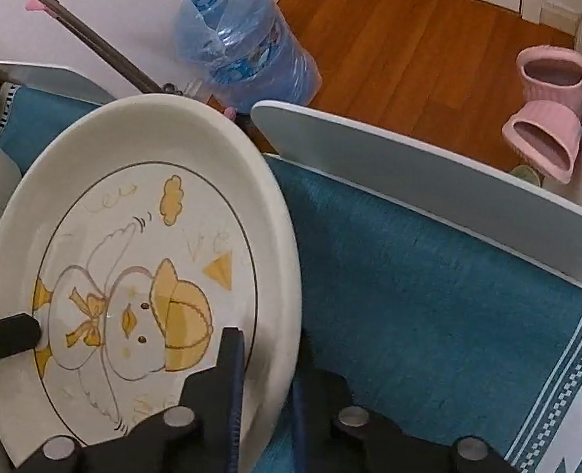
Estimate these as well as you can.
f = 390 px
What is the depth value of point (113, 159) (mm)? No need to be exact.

~153 mm.

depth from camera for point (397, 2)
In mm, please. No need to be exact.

~943 mm.

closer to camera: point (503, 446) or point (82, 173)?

Point (503, 446).

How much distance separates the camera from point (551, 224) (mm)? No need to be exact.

~81 mm.

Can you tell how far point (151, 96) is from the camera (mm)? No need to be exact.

~133 mm.

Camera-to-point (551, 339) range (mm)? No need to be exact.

~93 mm.

